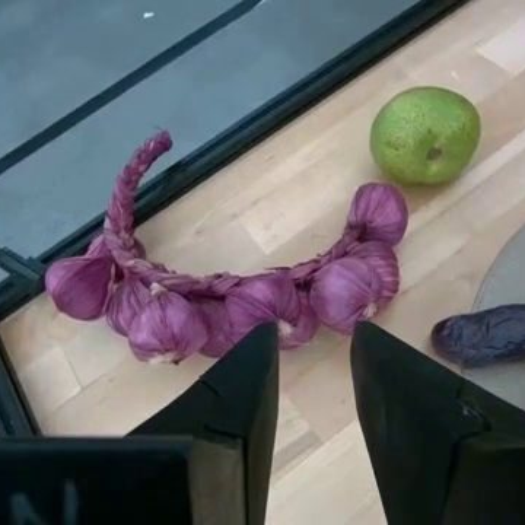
To bring the green pear within the gripper's grasp, should the gripper travel toward the camera image's right side? Return JSON.

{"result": "yes"}

If the green pear slid sideways at a constant speed, which way, left or right, would get it out of the photo later? Return JSON.

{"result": "left"}

